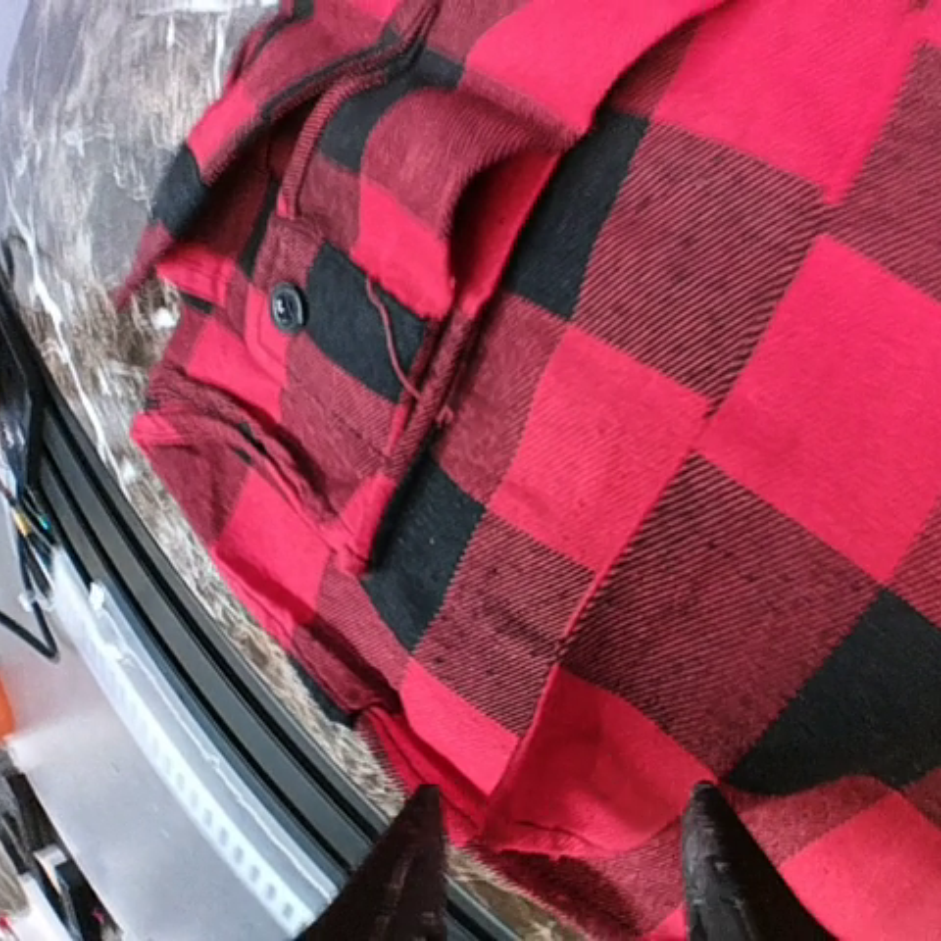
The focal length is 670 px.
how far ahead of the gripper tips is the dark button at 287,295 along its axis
approximately 8.7 centimeters
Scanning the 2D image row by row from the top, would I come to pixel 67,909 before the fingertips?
no
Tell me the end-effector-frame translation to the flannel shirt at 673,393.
1.8 centimeters right; 5.1 centimeters up; 4.5 centimeters forward
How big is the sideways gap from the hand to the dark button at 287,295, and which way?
6.5 centimeters left
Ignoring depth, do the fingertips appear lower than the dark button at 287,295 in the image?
yes
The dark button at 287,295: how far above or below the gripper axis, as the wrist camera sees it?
6.2 centimeters up
